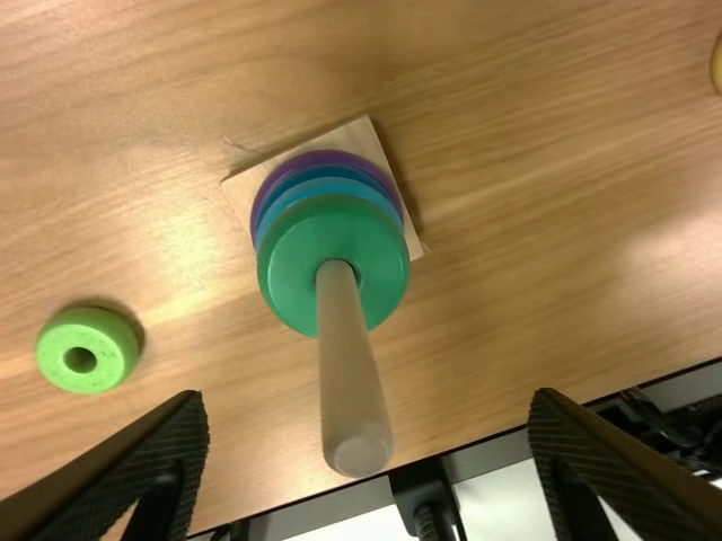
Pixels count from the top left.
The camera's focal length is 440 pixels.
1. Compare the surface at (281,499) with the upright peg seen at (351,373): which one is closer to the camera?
The upright peg seen at (351,373) is nearer the lens.
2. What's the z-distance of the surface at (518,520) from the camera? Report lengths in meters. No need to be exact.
Roughly 0.37 meters from the viewpoint.
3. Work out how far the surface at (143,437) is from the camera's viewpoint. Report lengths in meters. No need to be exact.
Roughly 0.07 meters from the viewpoint.
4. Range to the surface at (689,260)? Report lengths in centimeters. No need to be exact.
Depth: 30 centimeters.
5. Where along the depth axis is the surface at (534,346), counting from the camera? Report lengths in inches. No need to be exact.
Somewhere near 12 inches.
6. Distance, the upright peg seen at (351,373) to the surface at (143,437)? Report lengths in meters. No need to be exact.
Best guess: 0.04 meters.
